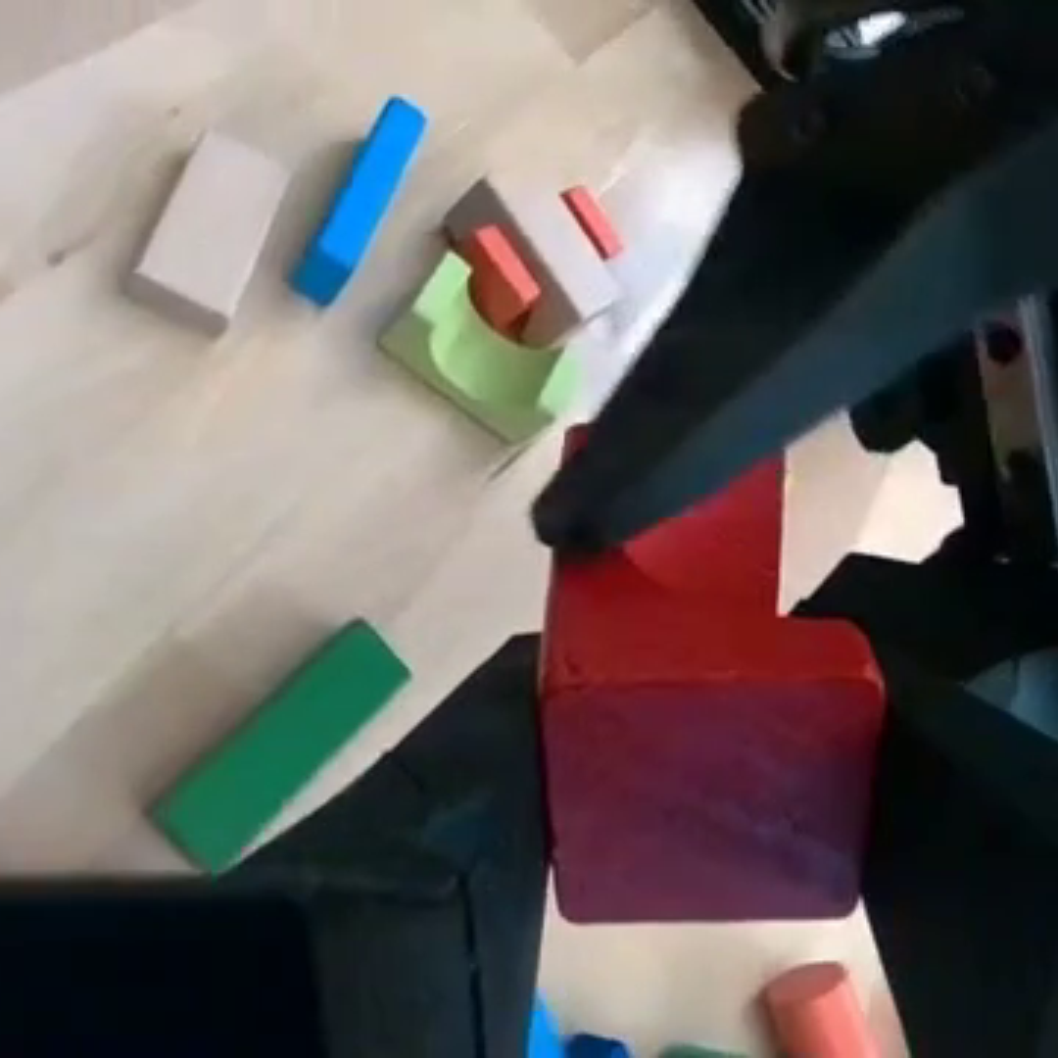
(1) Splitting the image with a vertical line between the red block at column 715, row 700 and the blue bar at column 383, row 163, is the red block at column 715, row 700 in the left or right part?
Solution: Right.
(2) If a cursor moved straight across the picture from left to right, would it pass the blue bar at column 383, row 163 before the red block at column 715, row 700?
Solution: Yes.
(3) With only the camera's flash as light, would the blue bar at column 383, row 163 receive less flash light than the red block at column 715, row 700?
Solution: Yes.
